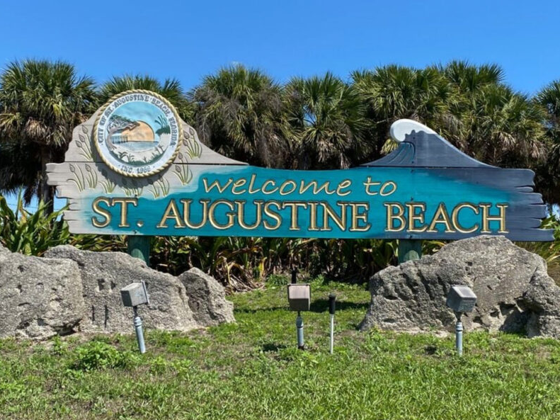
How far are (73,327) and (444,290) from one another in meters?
5.07

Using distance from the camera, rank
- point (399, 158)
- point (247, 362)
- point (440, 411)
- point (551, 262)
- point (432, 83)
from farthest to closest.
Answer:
point (432, 83) > point (551, 262) > point (399, 158) > point (247, 362) > point (440, 411)

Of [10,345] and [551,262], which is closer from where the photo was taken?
[10,345]

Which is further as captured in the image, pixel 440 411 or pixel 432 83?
pixel 432 83

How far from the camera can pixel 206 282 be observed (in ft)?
25.2

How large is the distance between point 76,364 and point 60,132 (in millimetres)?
11570

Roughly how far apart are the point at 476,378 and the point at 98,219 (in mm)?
6641

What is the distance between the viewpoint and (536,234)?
905 centimetres

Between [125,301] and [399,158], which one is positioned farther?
[399,158]

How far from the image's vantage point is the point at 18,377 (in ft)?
16.2

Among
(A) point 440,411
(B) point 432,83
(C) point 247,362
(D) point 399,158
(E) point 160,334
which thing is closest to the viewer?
(A) point 440,411

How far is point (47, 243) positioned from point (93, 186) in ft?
6.67

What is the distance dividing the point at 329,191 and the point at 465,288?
3720 mm

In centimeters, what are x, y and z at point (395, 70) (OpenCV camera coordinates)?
(351, -425, 1627)

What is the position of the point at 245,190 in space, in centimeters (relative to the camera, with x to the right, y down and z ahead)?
(-60, -34, 924)

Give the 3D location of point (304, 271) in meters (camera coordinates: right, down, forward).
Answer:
(0.62, 1.54, 13.33)

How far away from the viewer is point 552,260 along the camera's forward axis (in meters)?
11.1

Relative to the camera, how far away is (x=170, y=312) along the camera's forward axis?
23.8ft

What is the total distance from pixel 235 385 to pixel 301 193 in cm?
493

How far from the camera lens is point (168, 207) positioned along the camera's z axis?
9252 mm

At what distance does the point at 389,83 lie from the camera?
1597cm

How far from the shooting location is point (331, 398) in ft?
14.4

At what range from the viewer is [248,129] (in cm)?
1554
